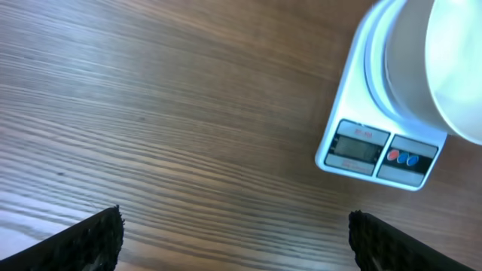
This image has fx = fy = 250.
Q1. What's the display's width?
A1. Around 2.0 cm.

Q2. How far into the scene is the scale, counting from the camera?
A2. Around 27.8 cm.

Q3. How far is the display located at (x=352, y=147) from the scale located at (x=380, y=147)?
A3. Around 3.7 cm.

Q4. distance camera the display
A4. Around 27.2 cm.

